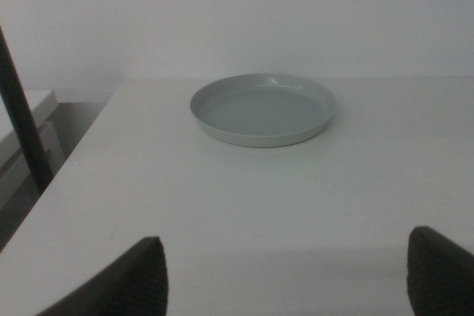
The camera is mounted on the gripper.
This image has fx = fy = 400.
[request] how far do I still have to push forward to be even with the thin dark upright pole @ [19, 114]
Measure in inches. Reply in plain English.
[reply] In the gripper's forward direction, the gap from the tips to the thin dark upright pole @ [19, 114] measures 10.3 in.
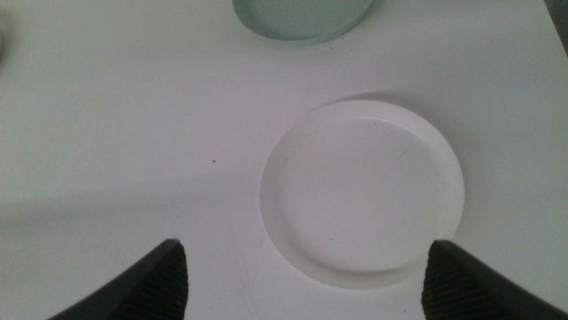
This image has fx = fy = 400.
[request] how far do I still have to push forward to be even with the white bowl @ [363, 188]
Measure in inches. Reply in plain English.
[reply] In the gripper's forward direction, the gap from the tips to the white bowl @ [363, 188] measures 10.2 in.
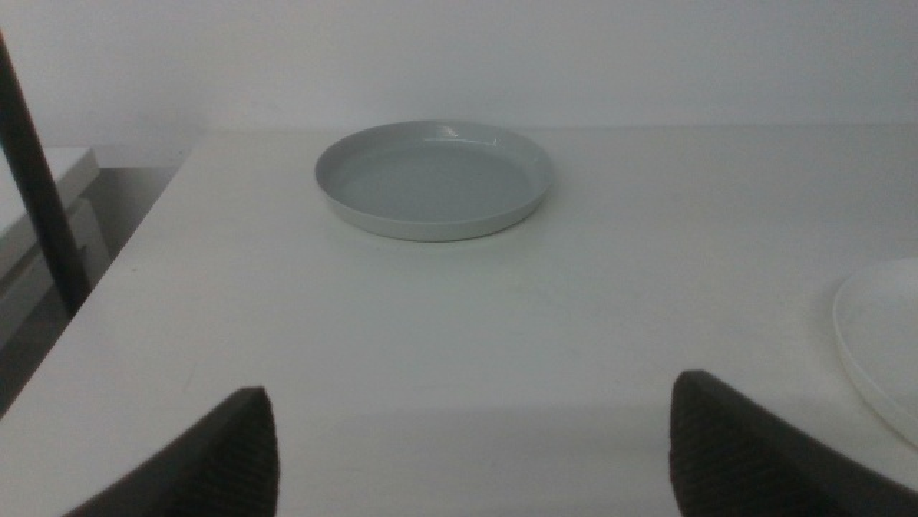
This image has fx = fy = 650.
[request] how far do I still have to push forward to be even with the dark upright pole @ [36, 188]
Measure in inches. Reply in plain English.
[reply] In the gripper's forward direction, the gap from the tips to the dark upright pole @ [36, 188] measures 10.3 in.
